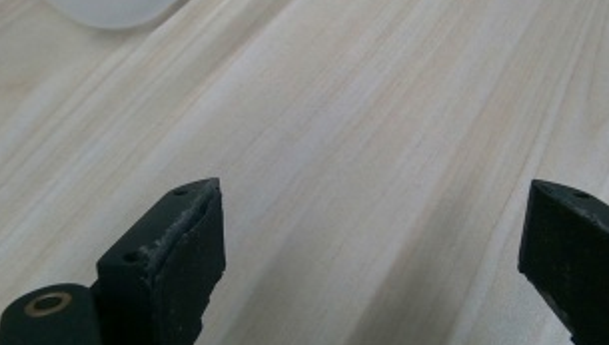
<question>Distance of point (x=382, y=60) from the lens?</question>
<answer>15.7 centimeters or so.</answer>
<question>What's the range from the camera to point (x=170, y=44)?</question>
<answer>Around 16.2 centimeters.</answer>
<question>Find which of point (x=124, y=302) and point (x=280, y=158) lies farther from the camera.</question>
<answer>Point (x=280, y=158) is farther.</answer>
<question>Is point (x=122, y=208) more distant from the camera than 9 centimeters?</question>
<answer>Yes.</answer>
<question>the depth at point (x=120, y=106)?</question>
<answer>Around 15.1 centimeters.</answer>
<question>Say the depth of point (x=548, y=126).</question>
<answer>I'd estimate 14.5 centimeters.</answer>
